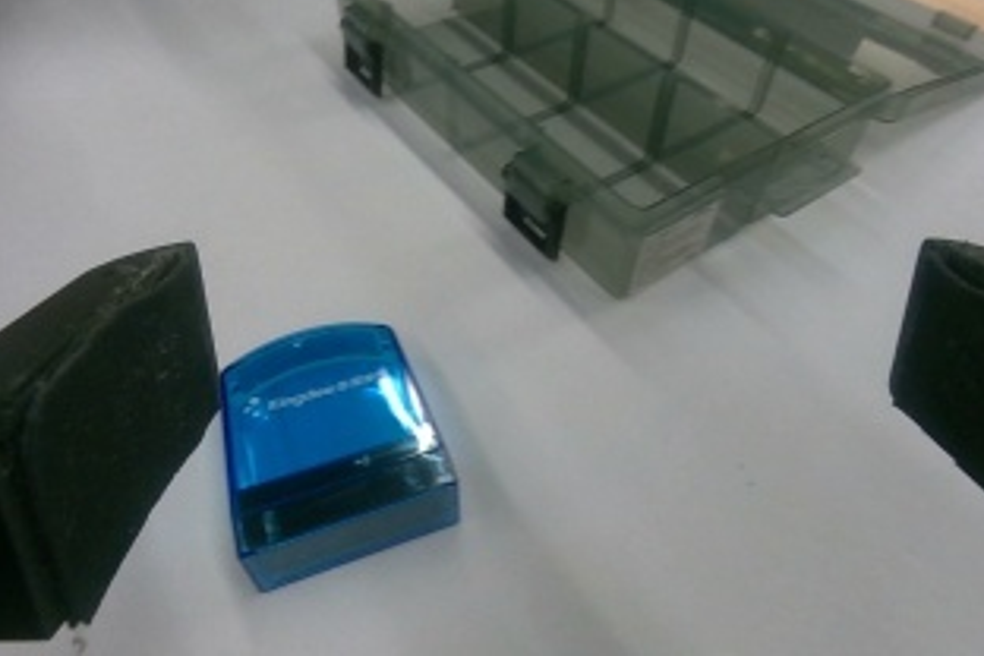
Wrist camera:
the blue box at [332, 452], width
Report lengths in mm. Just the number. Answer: 48
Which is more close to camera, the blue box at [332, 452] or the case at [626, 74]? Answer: blue box
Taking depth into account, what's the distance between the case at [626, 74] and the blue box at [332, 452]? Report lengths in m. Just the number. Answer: 0.184
